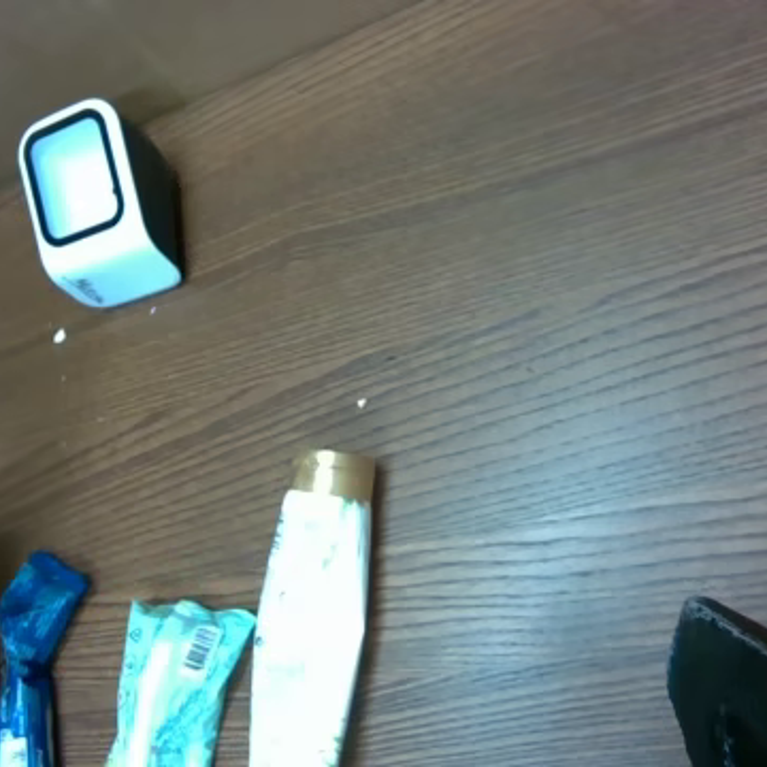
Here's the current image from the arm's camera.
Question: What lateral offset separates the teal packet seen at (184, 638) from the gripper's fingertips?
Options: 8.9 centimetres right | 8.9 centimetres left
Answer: 8.9 centimetres left

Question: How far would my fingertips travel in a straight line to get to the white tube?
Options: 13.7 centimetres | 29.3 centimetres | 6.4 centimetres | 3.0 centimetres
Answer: 29.3 centimetres

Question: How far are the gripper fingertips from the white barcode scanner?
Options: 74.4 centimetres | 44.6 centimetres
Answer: 44.6 centimetres

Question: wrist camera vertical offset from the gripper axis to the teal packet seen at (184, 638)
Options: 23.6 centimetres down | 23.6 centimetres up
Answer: 23.6 centimetres down

